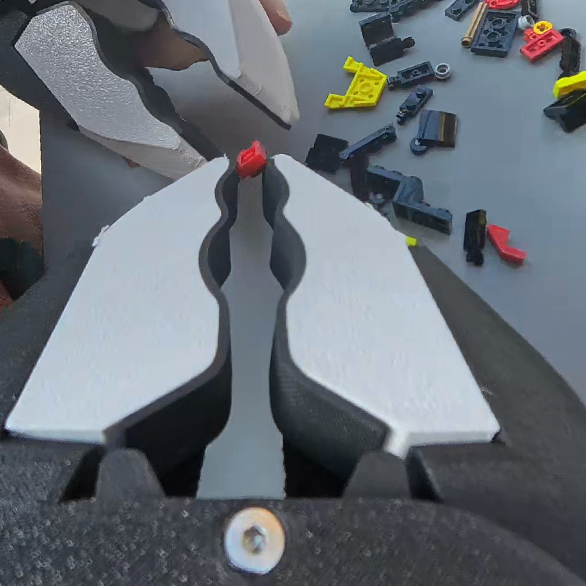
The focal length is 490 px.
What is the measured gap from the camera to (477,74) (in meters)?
0.223

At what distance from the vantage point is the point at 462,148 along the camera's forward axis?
0.713 ft

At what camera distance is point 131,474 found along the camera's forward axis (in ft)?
0.202

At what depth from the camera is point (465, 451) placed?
0.069 metres

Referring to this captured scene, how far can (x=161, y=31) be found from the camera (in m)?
0.184

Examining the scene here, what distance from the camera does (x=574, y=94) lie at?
0.205 m

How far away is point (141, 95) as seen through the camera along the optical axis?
0.444 feet
